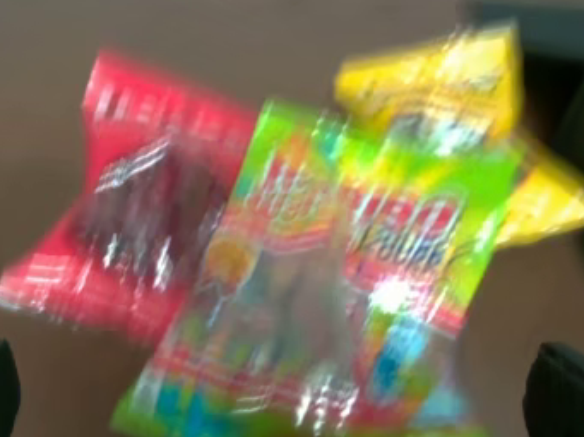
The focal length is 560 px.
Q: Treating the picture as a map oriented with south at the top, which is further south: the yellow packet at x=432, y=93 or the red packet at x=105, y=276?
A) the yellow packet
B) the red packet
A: A
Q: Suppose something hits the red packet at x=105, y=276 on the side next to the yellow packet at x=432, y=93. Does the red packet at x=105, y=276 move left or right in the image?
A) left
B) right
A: A
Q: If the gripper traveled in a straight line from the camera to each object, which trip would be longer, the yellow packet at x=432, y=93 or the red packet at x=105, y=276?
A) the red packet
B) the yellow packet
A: B
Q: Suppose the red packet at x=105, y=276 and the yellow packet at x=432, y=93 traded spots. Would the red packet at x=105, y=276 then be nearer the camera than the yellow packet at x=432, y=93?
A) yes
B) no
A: B
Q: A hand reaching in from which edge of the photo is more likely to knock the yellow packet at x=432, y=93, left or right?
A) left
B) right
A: B
